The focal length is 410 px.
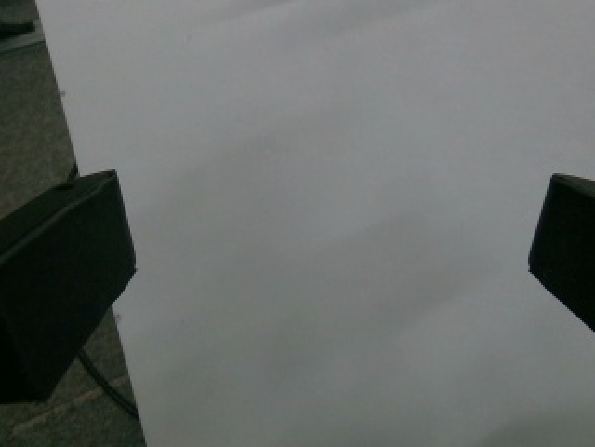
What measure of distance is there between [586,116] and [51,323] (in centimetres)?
24.0

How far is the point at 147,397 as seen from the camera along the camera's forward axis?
5.67 inches

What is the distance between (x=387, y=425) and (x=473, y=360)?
0.134 ft

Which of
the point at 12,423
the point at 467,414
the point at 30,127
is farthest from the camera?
the point at 30,127

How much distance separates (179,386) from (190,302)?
3.1cm

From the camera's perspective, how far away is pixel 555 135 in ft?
0.64

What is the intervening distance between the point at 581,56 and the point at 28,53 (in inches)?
54.39

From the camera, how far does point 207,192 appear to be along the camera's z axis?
7.07 inches

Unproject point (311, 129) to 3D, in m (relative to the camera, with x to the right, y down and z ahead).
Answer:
(0.007, -0.045, 0.195)

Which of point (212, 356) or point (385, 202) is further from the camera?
point (385, 202)

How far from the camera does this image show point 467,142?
0.630 feet

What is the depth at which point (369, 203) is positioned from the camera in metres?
0.18

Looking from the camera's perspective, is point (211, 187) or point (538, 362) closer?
point (538, 362)

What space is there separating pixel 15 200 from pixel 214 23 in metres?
0.98

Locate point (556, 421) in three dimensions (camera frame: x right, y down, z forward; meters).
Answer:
(0.093, 0.071, 0.141)

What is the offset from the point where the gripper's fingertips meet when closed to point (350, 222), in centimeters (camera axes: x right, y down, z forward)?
(1.5, 0.4, 6.6)

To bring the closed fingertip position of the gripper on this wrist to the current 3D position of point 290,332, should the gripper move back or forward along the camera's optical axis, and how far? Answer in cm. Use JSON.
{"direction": "forward", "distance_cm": 4.7}

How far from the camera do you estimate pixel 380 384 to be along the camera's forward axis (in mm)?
147

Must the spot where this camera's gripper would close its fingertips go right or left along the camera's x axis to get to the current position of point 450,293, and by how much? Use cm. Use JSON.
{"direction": "right", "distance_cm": 5.4}

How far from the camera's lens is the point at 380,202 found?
0.585 feet

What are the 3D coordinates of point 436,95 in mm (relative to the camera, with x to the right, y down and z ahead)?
(71, -65, 204)

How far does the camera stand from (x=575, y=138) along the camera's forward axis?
0.19m

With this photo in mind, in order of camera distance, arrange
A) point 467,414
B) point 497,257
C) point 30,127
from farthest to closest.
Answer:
point 30,127
point 497,257
point 467,414

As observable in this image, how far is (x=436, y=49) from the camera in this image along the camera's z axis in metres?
0.22

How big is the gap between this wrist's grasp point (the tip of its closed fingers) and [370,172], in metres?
0.08

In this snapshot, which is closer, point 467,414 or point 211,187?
point 467,414

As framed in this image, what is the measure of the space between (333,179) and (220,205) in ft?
0.17
